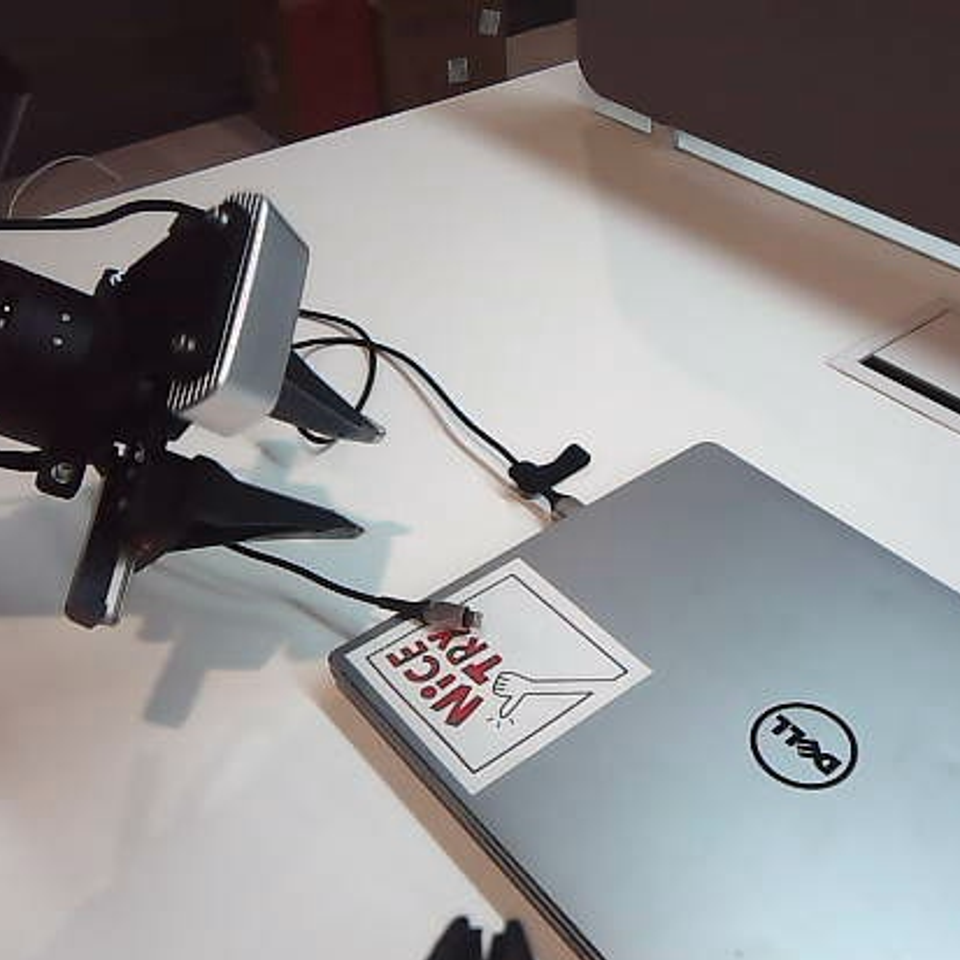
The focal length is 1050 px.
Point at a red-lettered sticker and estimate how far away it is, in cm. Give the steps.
Position in the image: (486, 696)
Edges: (410, 726), (580, 610)
Size in pixels = √((580 - 410)² + (726 - 610)²) = 206 px
Actual size ≈ 8.9 cm
Distance = focal length · actual size / size in pixels = 1050 · 8.9 / 206 = 45.4 cm
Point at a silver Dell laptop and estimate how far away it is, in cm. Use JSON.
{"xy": [858, 842], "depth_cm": 37.3}
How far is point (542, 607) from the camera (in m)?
0.454
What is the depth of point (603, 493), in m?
0.545
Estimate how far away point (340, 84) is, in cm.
263.5
